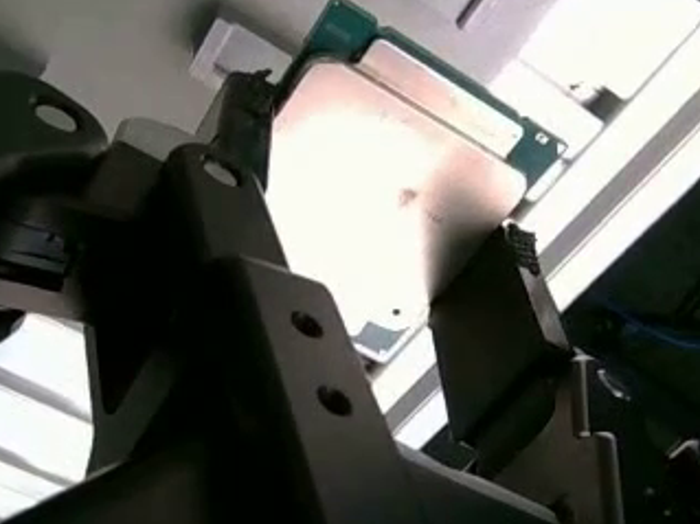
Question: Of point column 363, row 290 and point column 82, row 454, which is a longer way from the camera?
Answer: point column 82, row 454

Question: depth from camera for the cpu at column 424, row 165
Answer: 0.149 meters

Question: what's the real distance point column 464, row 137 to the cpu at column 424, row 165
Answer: 0.008 meters

